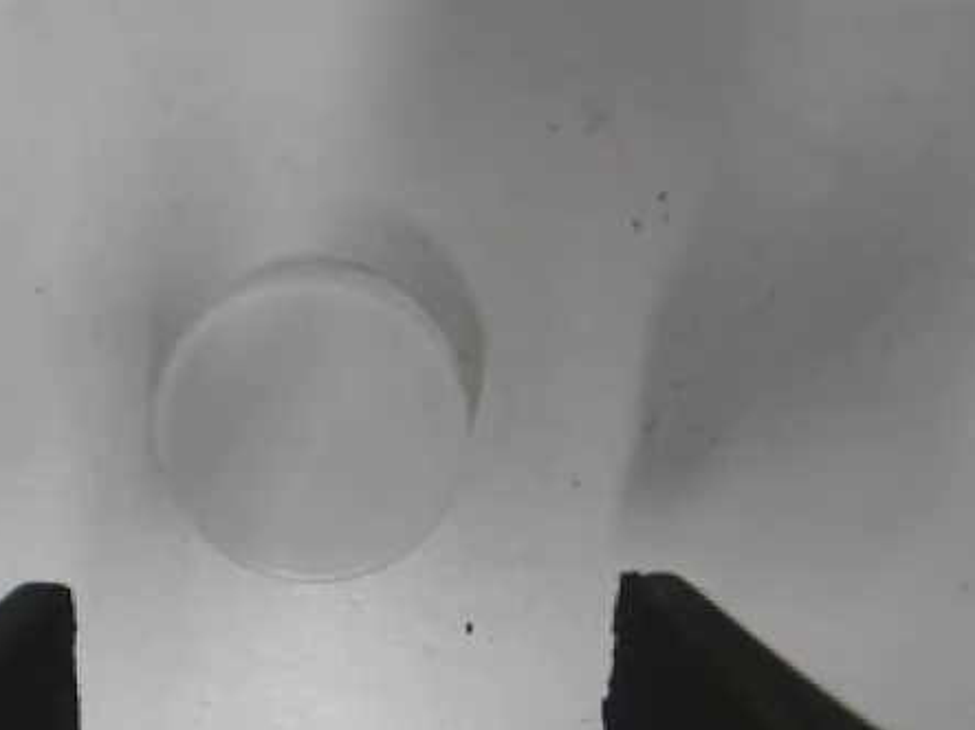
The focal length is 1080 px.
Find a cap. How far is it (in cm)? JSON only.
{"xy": [315, 418], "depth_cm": 13.9}
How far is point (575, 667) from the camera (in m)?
0.147
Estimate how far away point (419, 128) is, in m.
0.128
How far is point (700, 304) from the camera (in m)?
0.131
